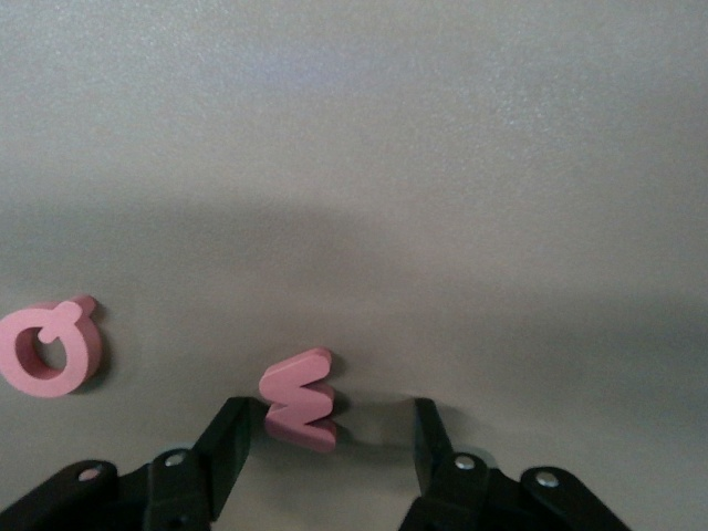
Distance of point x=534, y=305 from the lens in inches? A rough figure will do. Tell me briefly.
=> 6 inches from the camera.
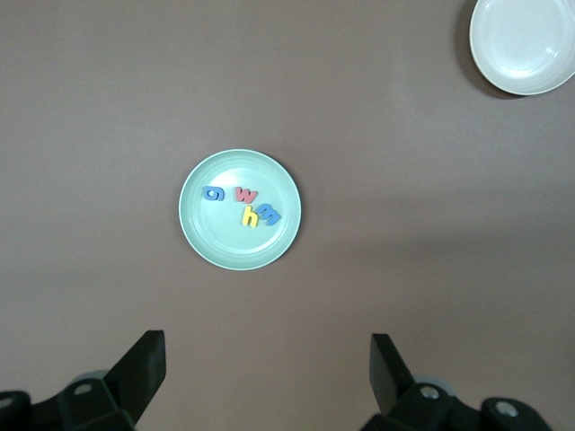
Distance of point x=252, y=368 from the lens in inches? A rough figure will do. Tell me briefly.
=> 25 inches from the camera.
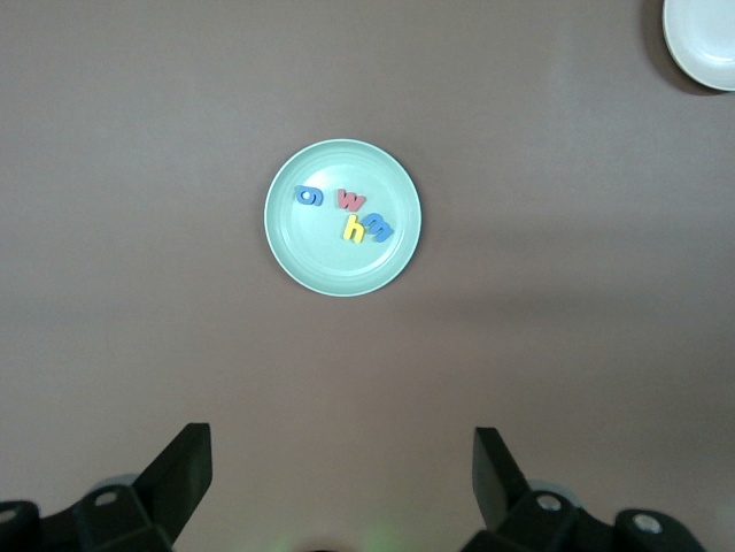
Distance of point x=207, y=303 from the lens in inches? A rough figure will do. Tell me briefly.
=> 24 inches from the camera.
